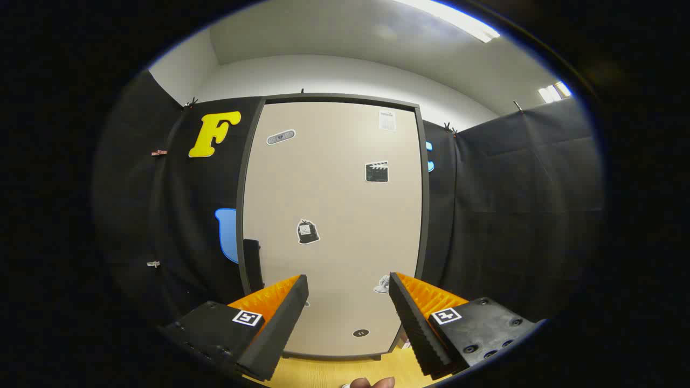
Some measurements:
Which is nearer to us in this shot, the spot at pixel x=340, y=101 or the plain white room wall located at x=324, y=76?
The spot at pixel x=340, y=101
Which is nearer to us in this shot, the spot at pixel x=395, y=77 or the spot at pixel x=218, y=195?
The spot at pixel x=218, y=195
Which is nearer to us in this shot, the spot at pixel x=485, y=251 or the spot at pixel x=347, y=123?
The spot at pixel x=347, y=123
Which is nearer to us in this shot, the spot at pixel x=270, y=306 or the spot at pixel x=454, y=265?
The spot at pixel x=270, y=306
What's the as-the-crow-flies distance from the spot at pixel x=270, y=306 to the plain white room wall located at x=324, y=76? Answer in m.
About 1.244 meters
Compute the norm of the vector from the spot at pixel x=485, y=251 to the spot at pixel x=395, y=77. Answer in m.
About 1.392 meters
